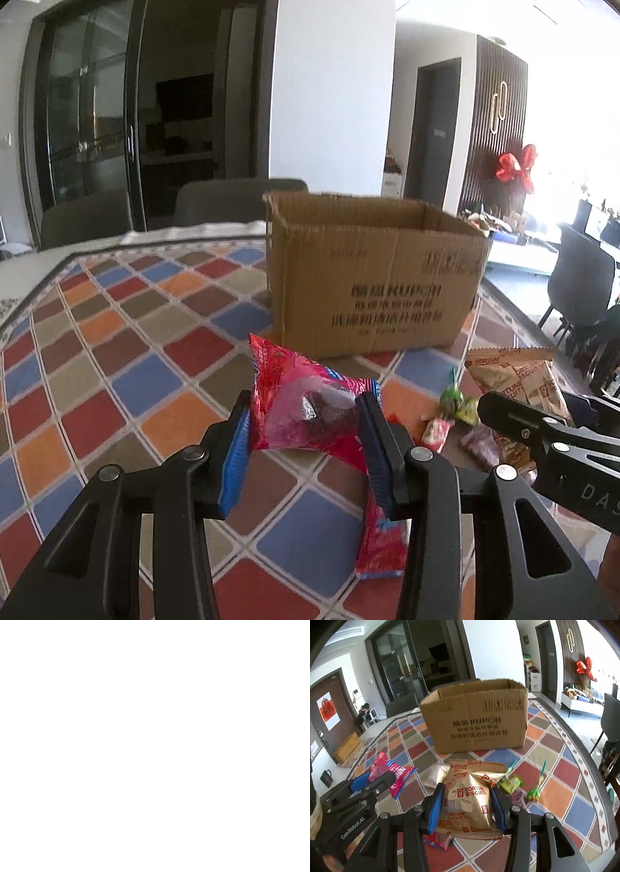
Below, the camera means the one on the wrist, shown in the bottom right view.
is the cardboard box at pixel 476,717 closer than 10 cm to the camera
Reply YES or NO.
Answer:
NO.
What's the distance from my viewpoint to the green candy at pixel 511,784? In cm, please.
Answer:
20.5
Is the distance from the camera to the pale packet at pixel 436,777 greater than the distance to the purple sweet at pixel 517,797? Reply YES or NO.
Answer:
YES.
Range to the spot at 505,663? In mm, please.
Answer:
1023
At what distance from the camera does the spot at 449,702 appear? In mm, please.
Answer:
218
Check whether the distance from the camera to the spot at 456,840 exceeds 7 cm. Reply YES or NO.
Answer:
YES.
